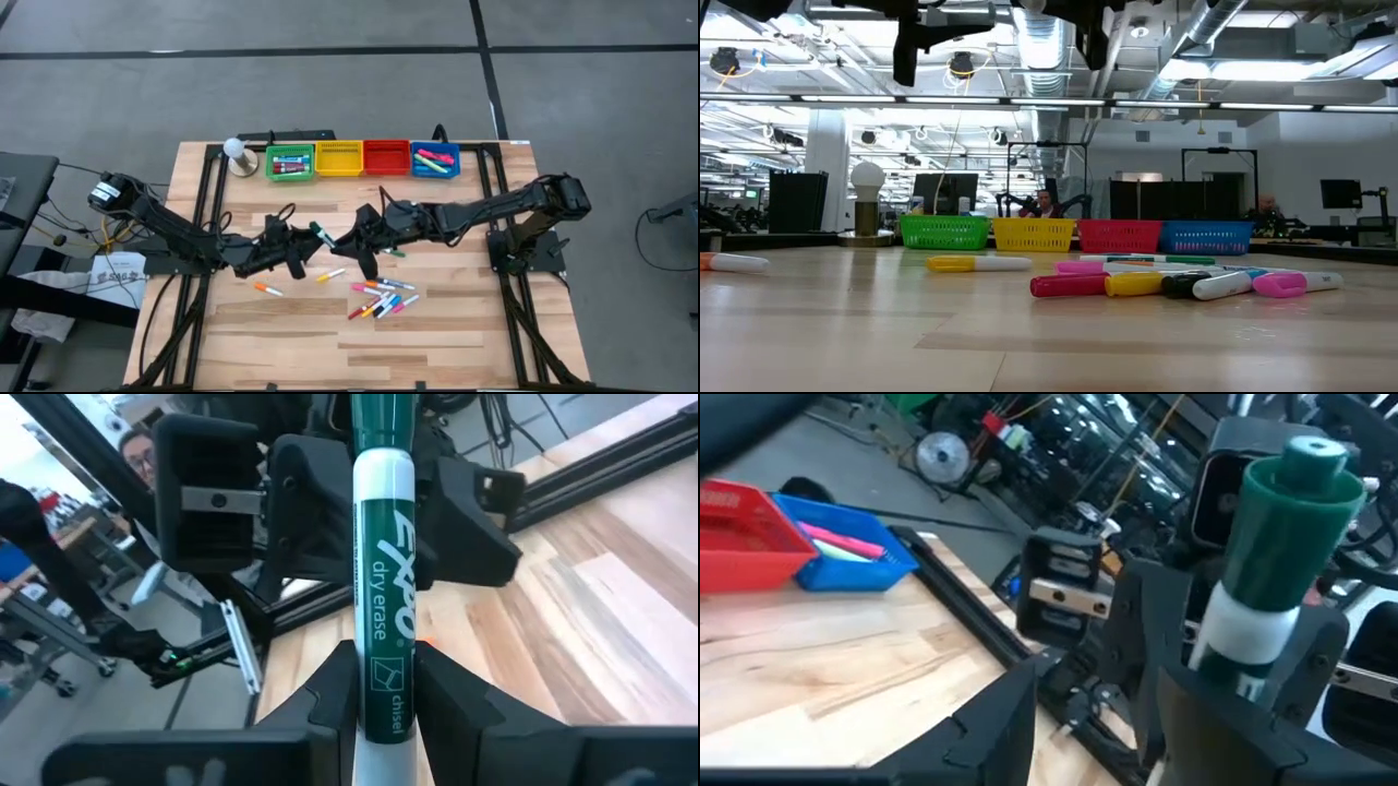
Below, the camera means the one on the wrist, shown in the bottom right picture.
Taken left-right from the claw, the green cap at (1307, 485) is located three centimetres right.
